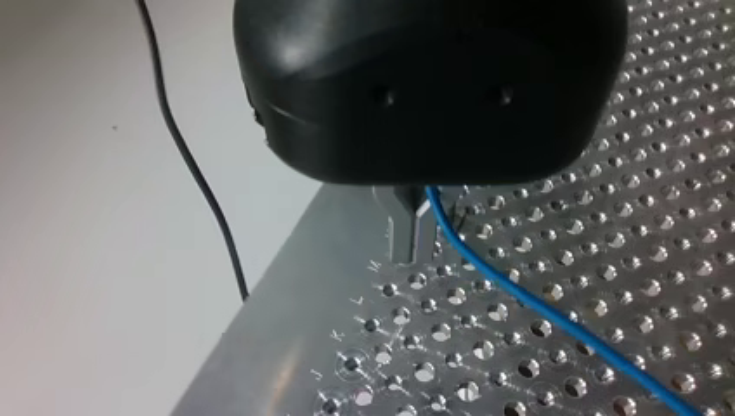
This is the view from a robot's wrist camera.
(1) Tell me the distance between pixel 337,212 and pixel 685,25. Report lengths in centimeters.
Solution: Roughly 26.7cm.
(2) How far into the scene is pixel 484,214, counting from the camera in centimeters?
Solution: Roughly 27.7cm from the viewpoint.
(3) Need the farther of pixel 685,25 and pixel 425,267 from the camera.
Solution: The more distant is pixel 685,25.
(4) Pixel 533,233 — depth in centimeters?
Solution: Depth: 26.8cm.
